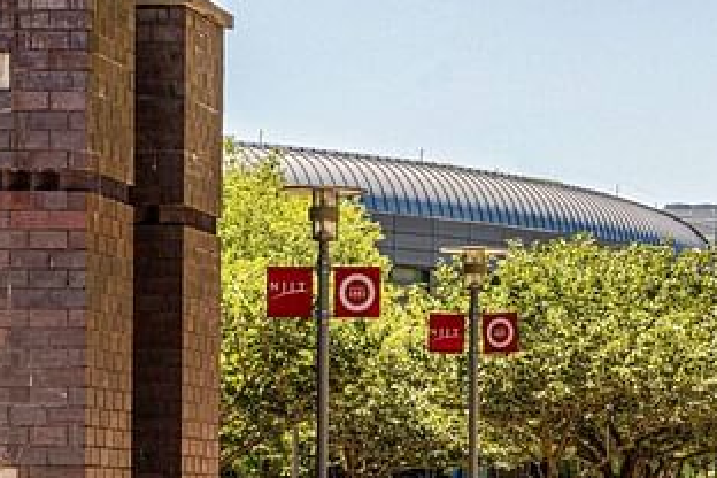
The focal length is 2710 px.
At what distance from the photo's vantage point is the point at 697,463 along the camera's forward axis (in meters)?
45.1

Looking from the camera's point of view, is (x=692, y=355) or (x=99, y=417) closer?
(x=99, y=417)

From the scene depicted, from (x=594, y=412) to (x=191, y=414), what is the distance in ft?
85.2

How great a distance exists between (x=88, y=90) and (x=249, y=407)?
23789 millimetres

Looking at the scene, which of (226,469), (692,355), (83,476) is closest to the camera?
(83,476)

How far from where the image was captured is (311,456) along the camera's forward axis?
47.1m

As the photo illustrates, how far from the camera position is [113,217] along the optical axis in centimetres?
1508

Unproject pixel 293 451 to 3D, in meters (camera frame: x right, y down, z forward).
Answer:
(-1.02, 3.32, 42.54)

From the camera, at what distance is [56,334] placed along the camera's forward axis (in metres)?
14.6

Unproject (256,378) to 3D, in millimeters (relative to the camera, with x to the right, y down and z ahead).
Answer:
(-1420, 1935, 37946)

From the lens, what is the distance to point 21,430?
14.7 m

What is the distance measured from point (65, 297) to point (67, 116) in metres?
0.97

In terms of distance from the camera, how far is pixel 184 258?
1663 cm

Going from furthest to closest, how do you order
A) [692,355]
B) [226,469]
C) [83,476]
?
1. [226,469]
2. [692,355]
3. [83,476]

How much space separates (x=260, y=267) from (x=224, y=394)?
8.03 meters

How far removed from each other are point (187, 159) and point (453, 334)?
21.5 metres

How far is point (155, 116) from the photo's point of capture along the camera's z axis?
16366 millimetres

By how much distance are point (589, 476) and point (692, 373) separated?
15.7 ft

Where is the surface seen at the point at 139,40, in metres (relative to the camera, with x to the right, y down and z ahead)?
(-1.32, -1.20, 16.34)

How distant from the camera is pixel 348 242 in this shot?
5385 cm

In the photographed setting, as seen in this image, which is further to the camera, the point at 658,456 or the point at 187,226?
the point at 658,456

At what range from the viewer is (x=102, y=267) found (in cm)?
1483
